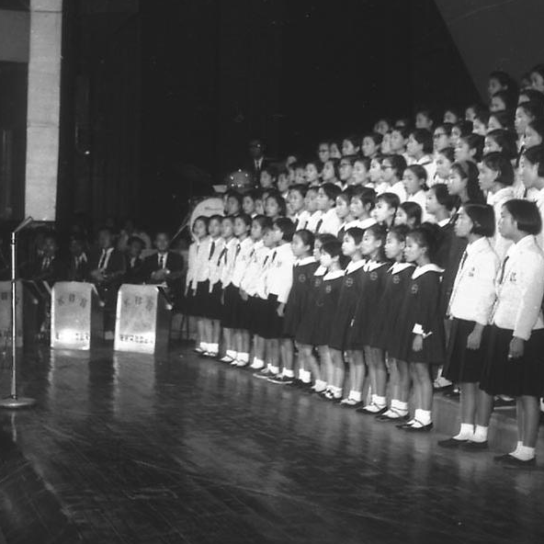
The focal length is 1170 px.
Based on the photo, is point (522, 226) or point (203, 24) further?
point (203, 24)

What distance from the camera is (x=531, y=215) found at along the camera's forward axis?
6.47 metres

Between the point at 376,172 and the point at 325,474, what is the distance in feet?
13.6

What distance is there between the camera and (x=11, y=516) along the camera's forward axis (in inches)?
220

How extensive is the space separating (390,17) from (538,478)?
12.4 metres

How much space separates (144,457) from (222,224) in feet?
16.6

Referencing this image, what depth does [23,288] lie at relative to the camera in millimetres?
12920

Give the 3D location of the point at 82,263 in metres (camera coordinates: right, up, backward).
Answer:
(-2.23, 0.10, -13.74)

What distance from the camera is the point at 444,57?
16.9 meters

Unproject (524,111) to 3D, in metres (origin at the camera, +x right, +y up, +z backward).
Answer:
(1.61, 1.03, -7.60)

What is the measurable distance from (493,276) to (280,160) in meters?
11.1

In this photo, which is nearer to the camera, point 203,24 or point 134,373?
point 134,373

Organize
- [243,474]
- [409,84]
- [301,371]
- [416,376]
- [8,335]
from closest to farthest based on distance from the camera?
[243,474], [416,376], [301,371], [8,335], [409,84]

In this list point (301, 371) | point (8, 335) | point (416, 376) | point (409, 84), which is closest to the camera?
point (416, 376)

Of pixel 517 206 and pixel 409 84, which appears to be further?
pixel 409 84

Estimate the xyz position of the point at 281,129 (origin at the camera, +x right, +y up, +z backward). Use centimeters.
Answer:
(15, 219, -1795)

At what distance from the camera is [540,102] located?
7.69 meters

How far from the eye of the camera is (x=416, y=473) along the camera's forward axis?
6188 mm

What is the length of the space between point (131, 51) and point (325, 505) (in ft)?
48.5

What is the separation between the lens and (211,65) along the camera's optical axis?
58.8ft

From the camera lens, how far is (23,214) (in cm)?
1620

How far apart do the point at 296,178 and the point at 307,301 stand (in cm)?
305

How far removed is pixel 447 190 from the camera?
26.8 feet
